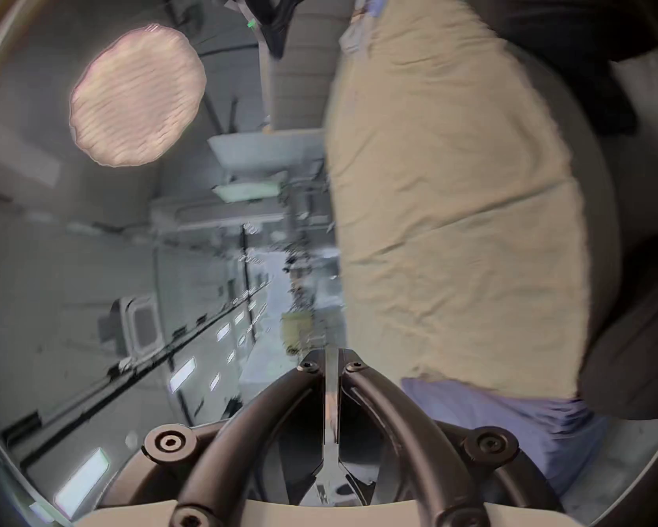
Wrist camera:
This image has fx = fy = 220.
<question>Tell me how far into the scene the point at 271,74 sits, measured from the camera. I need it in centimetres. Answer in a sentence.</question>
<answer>The distance between the lens and the point at 271,74 is 76.7 cm.</answer>
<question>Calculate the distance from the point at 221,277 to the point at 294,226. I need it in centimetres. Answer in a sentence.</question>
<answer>As the crow flies, the point at 221,277 to the point at 294,226 is 579.5 cm.</answer>
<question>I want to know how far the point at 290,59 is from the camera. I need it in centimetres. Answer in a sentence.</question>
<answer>From the viewpoint of this photo, the point at 290,59 is 69.8 cm away.</answer>
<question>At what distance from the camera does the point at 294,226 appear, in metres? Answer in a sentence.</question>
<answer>The depth of the point at 294,226 is 3.450 m.</answer>
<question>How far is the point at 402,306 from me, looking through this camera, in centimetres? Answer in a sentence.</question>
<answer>The depth of the point at 402,306 is 52.5 cm.</answer>
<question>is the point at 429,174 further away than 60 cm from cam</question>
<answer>No</answer>
